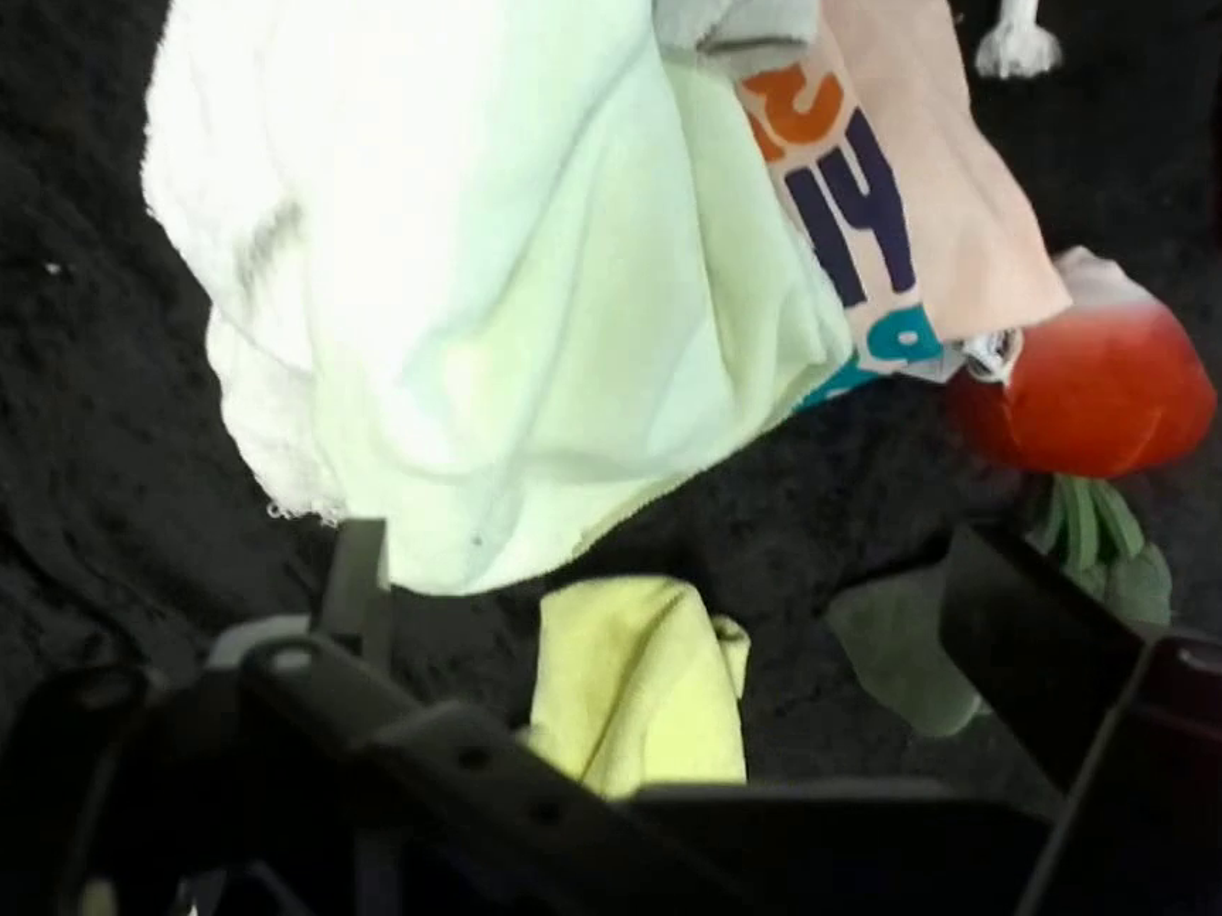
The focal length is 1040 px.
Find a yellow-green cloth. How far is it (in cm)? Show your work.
Position in the image: (643, 663)
Opposite edges: (537, 683), (741, 690)
Apparent size = √((741 - 537)² + (690 - 683)²) = 204 px
True size ≈ 8.0 cm
Depth = focal length · true size / apparent size = 1040 · 8.0 / 204 = 40.8 cm
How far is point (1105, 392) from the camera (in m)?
0.33
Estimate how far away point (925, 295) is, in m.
0.31
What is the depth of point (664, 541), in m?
0.43
